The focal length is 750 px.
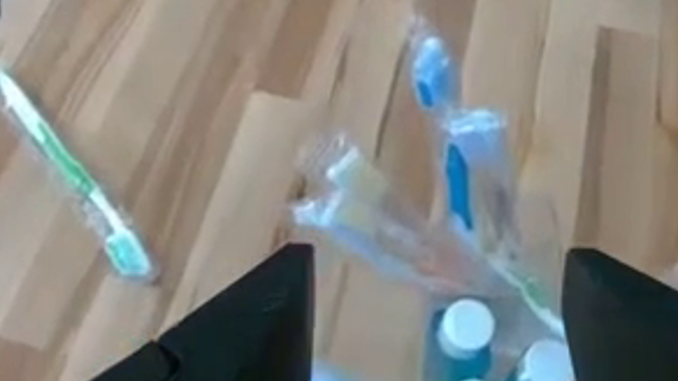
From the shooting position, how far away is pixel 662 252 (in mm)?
451

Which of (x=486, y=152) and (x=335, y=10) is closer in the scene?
(x=486, y=152)

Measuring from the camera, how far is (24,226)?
460mm

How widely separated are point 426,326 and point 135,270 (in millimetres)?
169

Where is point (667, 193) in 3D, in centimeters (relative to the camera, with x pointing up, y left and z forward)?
(-0.2, -20.9, 46.9)

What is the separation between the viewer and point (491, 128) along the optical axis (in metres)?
0.271

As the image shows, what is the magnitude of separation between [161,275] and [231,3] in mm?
208

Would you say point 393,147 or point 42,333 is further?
point 393,147

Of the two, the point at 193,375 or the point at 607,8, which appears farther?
the point at 607,8

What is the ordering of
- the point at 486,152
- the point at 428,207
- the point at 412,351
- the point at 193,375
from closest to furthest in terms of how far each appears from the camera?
the point at 193,375 < the point at 486,152 < the point at 412,351 < the point at 428,207

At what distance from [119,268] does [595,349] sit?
383 millimetres

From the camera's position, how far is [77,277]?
44.6 cm

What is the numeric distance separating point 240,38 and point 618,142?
26.7 centimetres

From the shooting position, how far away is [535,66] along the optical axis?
51.4 centimetres

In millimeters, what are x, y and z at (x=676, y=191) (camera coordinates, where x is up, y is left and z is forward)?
(-1, -215, 470)

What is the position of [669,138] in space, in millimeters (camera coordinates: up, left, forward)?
(35, -220, 488)

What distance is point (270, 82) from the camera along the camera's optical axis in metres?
0.508

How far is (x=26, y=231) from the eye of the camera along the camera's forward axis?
1.505ft

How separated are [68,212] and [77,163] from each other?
0.031 m

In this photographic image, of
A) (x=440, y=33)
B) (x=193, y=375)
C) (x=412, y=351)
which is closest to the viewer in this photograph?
(x=193, y=375)

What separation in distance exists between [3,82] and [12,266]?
130 mm

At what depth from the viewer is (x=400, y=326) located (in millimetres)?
432

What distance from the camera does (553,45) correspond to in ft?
1.715
